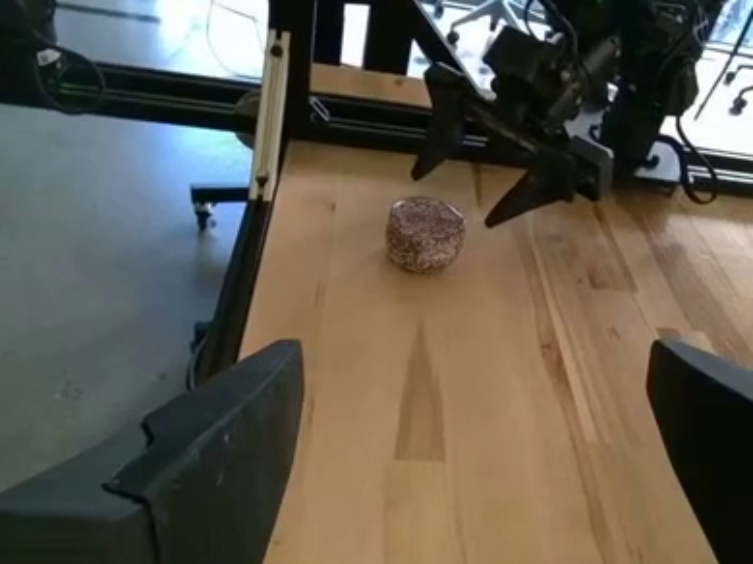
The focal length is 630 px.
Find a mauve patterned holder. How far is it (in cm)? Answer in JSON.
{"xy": [427, 223], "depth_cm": 49.4}
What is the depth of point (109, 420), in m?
1.24
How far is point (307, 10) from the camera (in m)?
0.54
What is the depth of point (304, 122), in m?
0.61
